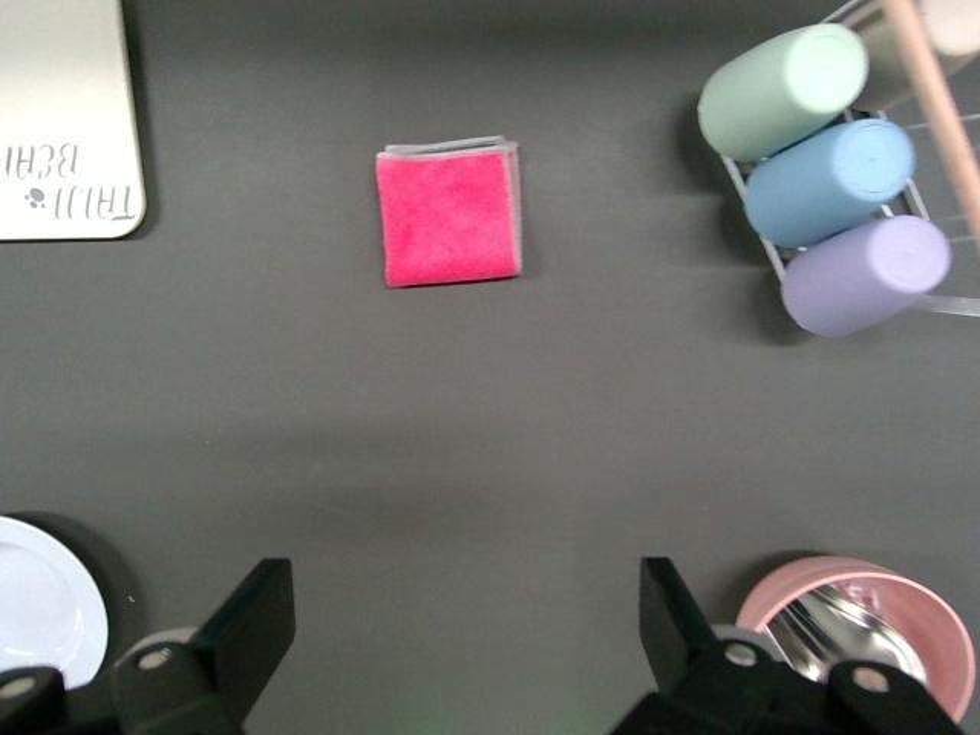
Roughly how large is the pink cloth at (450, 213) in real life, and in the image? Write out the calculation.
Real size ≈ 12.1 cm
Edges: (445, 144), (456, 282)
Apparent size = sqrt((456 - 445)^2 + (282 - 144)^2) = 138 px
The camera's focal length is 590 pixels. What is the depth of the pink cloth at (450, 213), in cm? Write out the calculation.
Distance = focal length * real size / apparent size = 590 * 12.1 / 138 = 51.7 cm
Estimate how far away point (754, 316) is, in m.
0.542
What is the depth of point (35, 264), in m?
0.563
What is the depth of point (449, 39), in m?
0.512
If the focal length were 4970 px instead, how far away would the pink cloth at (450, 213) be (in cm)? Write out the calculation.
Distance = focal length * real size / apparent size = 4970 * 12.1 / 138 = 435.8 cm
